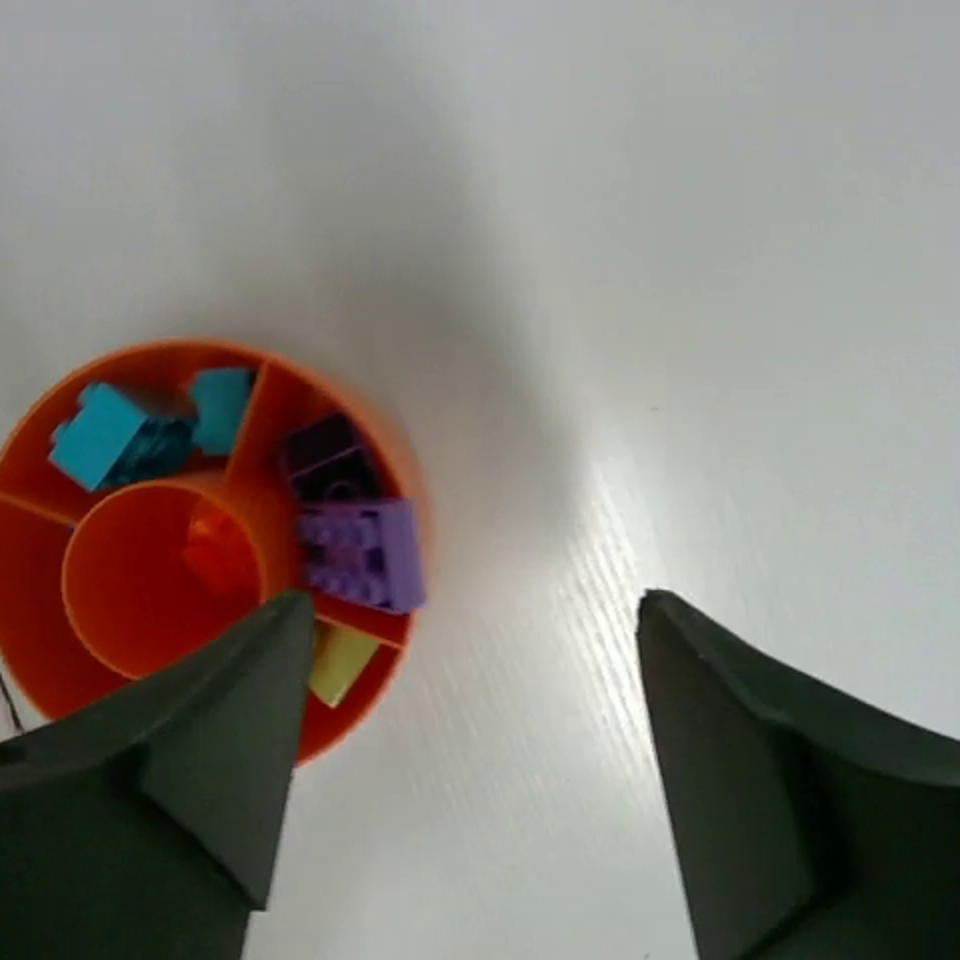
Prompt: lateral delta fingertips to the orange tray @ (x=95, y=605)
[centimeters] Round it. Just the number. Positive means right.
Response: -12

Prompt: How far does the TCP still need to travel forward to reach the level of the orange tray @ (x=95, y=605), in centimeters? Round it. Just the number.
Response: 5

